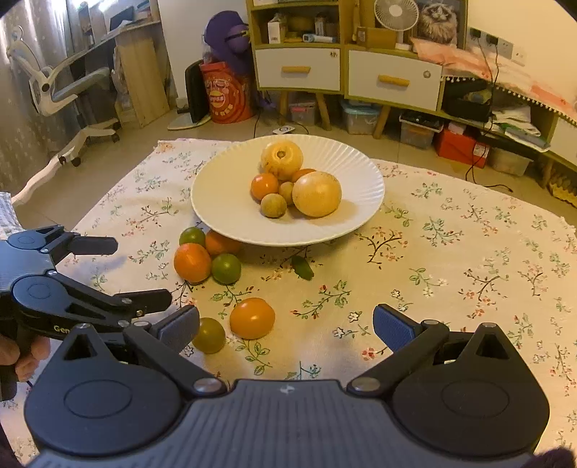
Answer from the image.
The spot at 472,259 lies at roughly 0.233 m from the camera.
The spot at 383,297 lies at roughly 0.217 m from the camera.
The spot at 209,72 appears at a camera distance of 1.075 m.
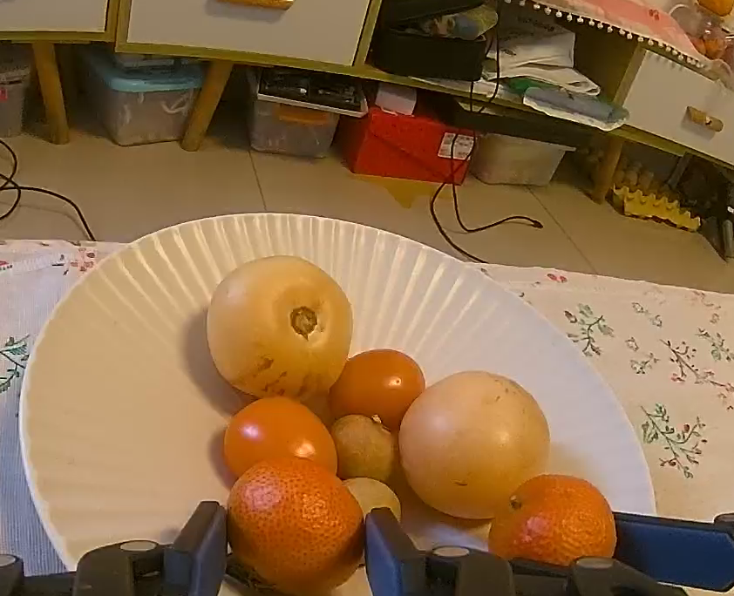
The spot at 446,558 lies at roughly 0.108 m from the camera.
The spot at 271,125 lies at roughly 1.071 m from the camera.
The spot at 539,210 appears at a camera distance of 1.242 m.
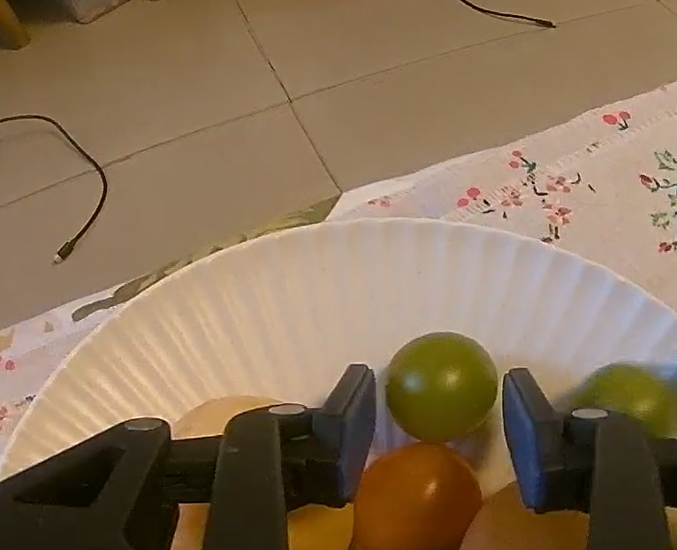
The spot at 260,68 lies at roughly 0.790 m from the camera.
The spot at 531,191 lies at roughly 0.238 m from the camera.
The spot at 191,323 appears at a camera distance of 0.178 m.
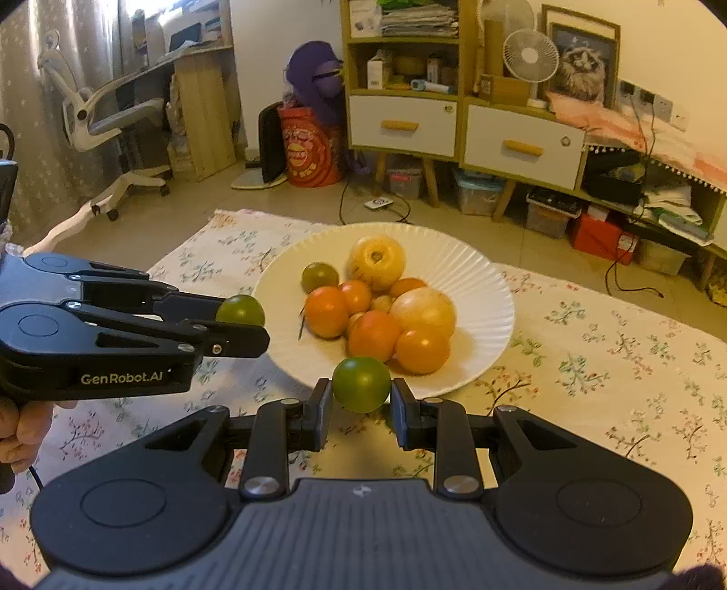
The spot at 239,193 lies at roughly 1.349 m from the camera.
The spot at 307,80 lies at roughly 0.985 m from the camera.
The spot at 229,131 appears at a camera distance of 1.576 m.
